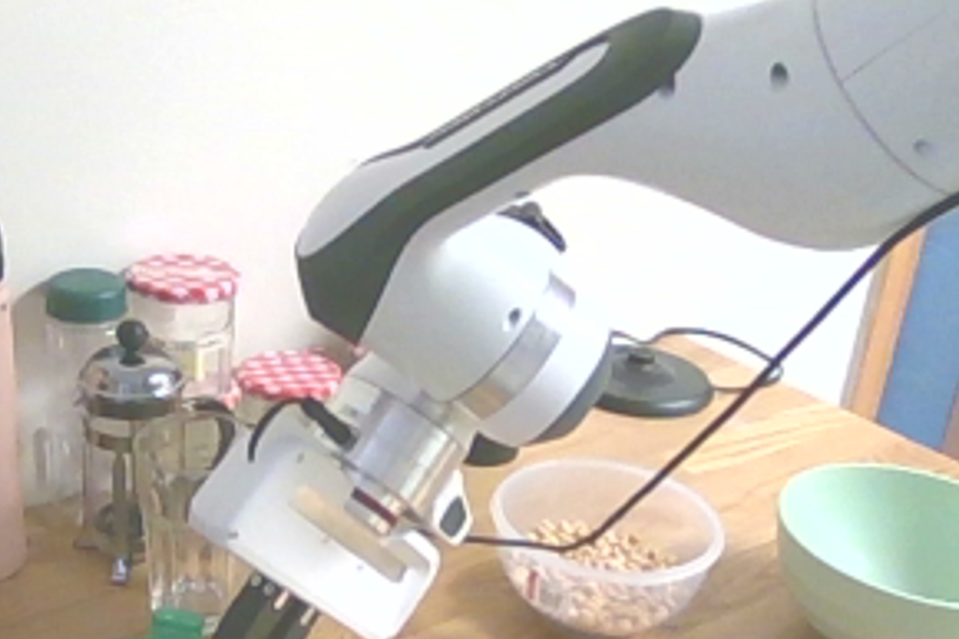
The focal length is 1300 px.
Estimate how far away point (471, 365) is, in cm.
66.2
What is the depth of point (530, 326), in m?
0.660
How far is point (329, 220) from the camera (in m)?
0.652
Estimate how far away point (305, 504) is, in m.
0.725
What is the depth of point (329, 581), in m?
0.761
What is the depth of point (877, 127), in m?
0.477
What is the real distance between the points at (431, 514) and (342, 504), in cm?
6.0
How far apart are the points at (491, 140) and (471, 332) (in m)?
0.111
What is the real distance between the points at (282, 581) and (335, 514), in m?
0.048
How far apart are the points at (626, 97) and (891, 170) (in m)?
0.107
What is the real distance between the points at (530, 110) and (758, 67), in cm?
10.1
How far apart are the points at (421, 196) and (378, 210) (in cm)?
2.8
